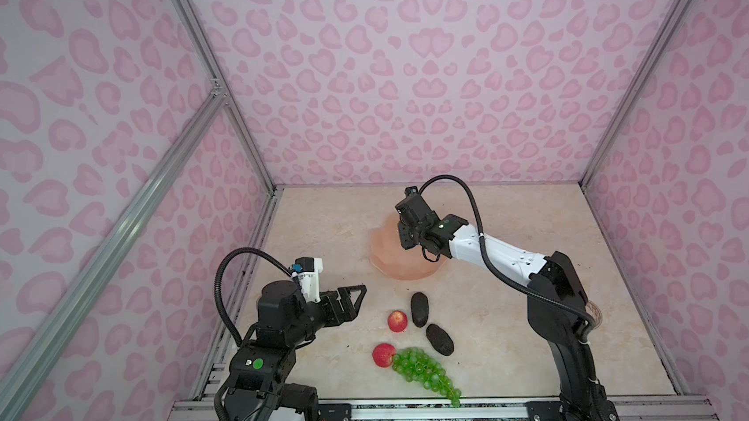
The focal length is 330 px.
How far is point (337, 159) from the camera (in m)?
1.18
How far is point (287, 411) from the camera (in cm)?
63.1
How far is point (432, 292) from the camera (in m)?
0.95
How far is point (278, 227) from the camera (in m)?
1.13
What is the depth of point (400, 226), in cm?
82.9
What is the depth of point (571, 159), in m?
1.19
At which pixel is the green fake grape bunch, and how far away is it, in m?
(411, 363), 0.794 m
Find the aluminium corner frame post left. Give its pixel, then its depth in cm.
(256, 150), 113.2 cm
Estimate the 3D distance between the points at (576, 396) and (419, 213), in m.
0.47
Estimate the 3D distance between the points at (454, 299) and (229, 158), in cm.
81.0
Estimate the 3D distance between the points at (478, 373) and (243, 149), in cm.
98.9
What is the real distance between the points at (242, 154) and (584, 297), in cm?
107.0
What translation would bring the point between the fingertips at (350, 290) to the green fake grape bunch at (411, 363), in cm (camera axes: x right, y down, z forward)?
13.8, 18.7, 5.2
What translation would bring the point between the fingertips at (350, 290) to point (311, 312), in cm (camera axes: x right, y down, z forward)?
-5.3, 1.4, -11.8
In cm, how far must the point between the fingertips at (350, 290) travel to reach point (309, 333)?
14.9
